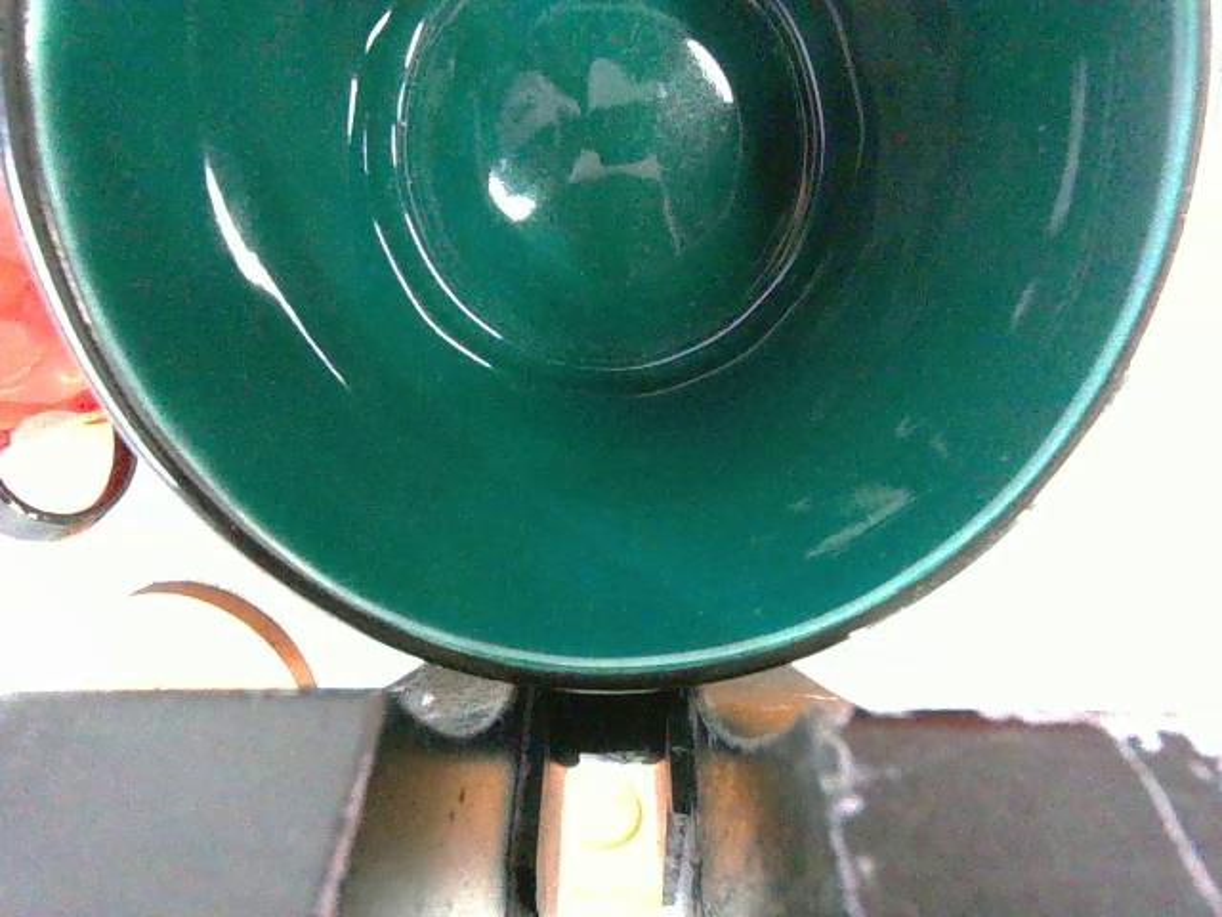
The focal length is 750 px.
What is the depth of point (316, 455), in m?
0.094
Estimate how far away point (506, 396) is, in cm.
14.0
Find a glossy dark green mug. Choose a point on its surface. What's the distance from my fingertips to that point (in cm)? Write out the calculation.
Where the fingertips would meet: pixel (612, 559), depth ≈ 14.9 cm
Glossy dark green mug: pixel (613, 342), depth ≈ 15.2 cm
Ahead = object depth - fingertip depth = 15.2 - 14.9 = 0.3 cm
Right of the fingertips ≈ 0.0 cm
Down from the fingertips ≈ -4.4 cm
Total distance = √(ahead² + right² + down²) = √(0.3² + 0.0² + (-4.4)²) = 4.4 cm
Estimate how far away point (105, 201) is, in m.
0.079
